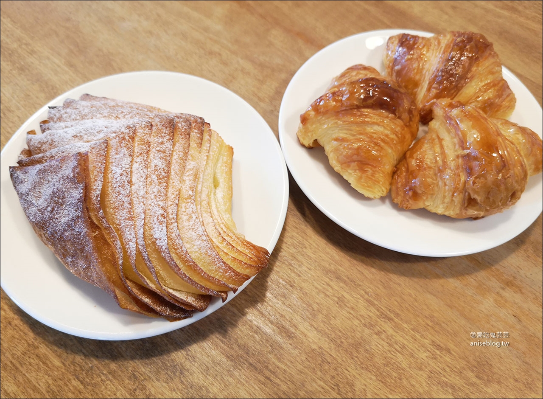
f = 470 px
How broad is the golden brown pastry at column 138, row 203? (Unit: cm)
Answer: Around 10.3 cm, I'd say.
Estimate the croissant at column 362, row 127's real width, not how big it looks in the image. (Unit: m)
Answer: 0.071 m or so.
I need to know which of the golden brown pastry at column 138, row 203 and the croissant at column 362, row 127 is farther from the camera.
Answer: My answer is the croissant.
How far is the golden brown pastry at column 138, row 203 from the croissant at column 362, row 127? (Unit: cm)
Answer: My estimate is 13.5 cm.
